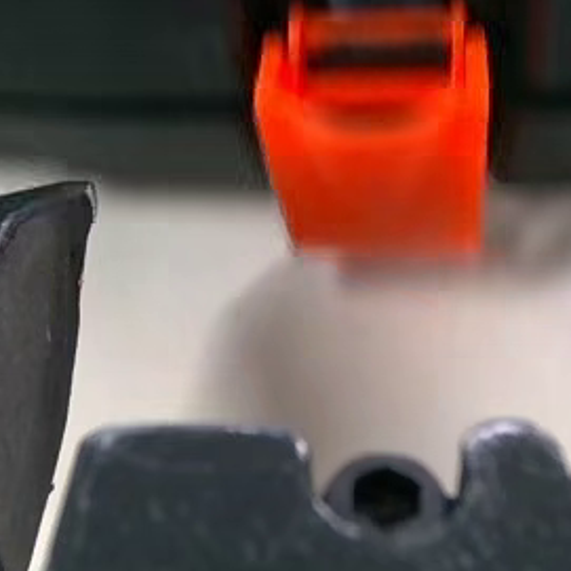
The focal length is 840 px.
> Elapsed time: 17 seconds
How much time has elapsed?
17 seconds have elapsed.
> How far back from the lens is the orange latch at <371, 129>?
10 centimeters
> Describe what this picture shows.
A close-up view shows dark gripper parts with a hex-socket screw in the foreground, and a blurry bright orange plastic piece above a pale surface.
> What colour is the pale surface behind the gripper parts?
The surface is off-white.
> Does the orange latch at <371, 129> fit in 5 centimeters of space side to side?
yes
